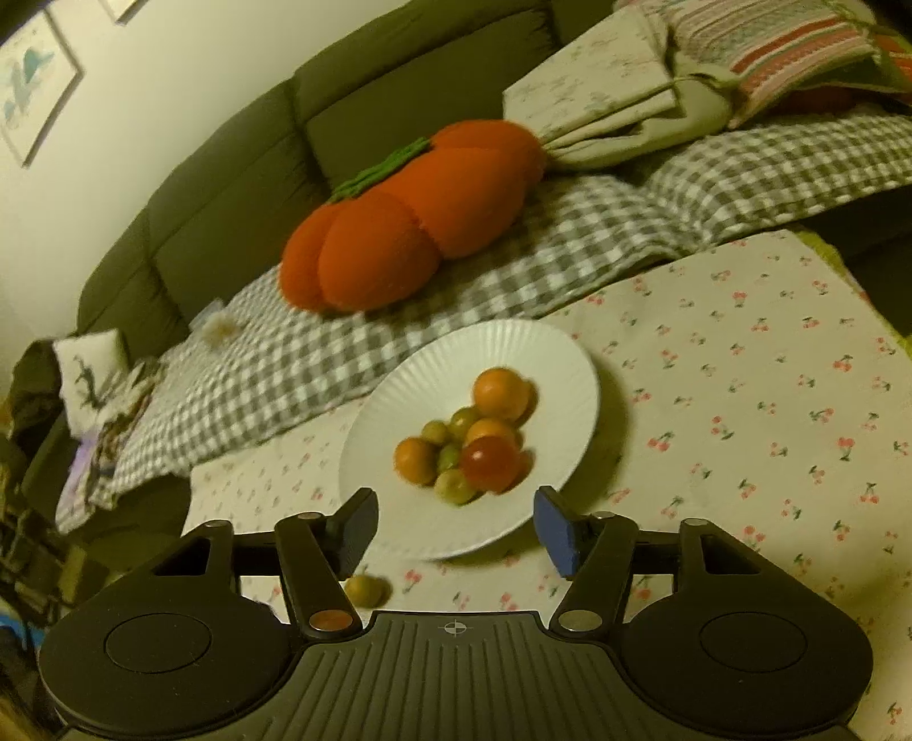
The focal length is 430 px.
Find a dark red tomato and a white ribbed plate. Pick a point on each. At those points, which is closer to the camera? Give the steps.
Dark red tomato: at (489, 461), depth ≈ 26.6 cm
White ribbed plate: at (432, 384), depth ≈ 38.0 cm
Compare the depths: 26.6 < 38.0
Closer: dark red tomato
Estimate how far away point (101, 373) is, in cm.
98.0
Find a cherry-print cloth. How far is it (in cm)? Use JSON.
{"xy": [758, 392], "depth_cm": 23.8}
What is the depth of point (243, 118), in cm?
79.4
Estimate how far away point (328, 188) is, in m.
0.852
